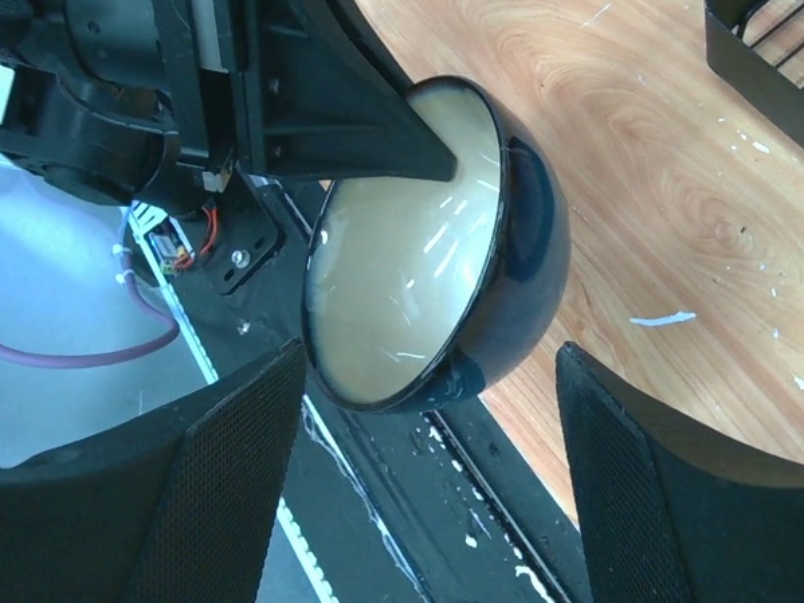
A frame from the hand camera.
<question>How far does the hand have to reach forward to get level with the dark blue bowl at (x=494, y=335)?</question>
<answer>15mm.</answer>
<question>Which way to the dark blue bowl from the tool tip, left or right?
a. right
b. left</question>
<answer>a</answer>
